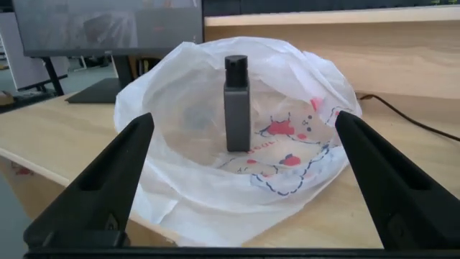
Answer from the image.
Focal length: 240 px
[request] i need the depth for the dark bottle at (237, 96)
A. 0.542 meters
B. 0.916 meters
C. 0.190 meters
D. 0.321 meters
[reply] D
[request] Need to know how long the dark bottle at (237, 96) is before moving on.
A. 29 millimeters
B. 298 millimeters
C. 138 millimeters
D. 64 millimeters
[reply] C
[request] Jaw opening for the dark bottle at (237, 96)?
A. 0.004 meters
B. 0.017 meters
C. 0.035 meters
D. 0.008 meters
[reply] C
